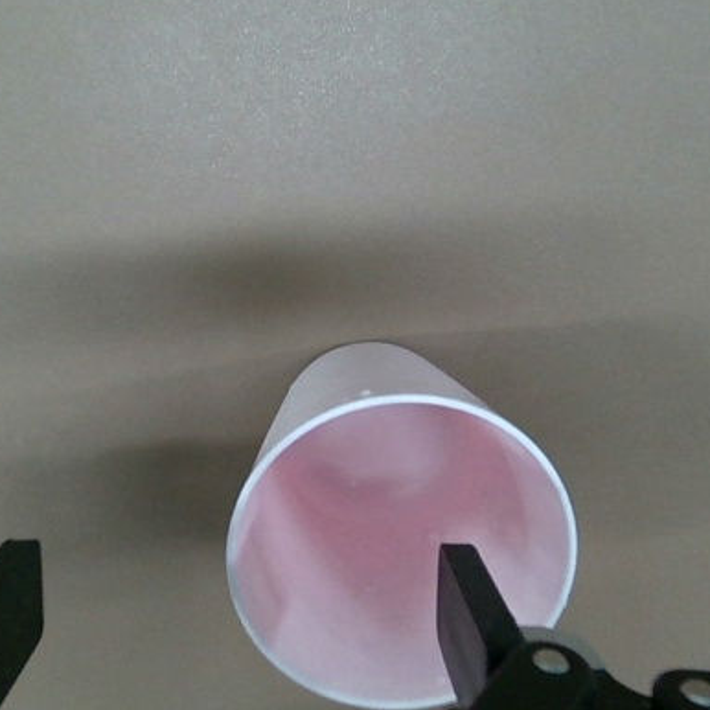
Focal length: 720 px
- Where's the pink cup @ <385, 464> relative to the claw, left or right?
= right
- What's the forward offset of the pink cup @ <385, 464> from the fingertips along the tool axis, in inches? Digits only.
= 2.8
